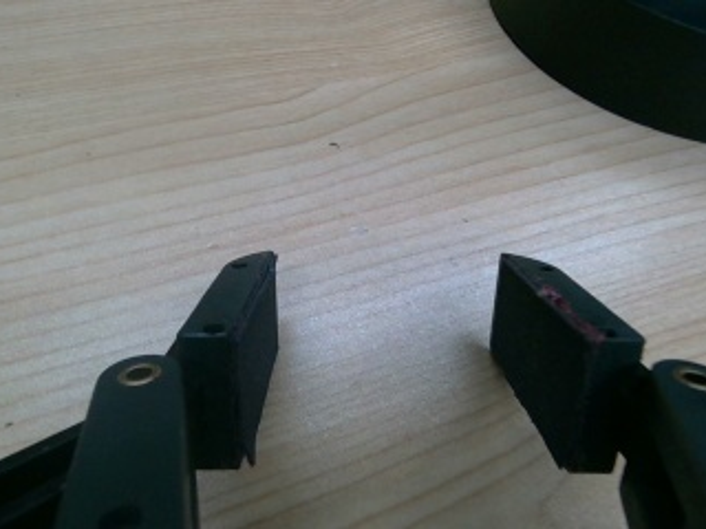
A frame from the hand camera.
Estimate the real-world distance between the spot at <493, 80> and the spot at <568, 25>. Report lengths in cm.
2.6
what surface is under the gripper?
It's a light wood-grain surface, like a tabletop.
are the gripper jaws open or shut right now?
The jaws are open with nothing between them.
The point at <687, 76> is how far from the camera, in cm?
13.3
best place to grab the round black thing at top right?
By its outer edge
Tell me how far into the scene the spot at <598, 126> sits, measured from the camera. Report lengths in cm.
14.9
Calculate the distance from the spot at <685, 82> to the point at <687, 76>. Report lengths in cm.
0.2
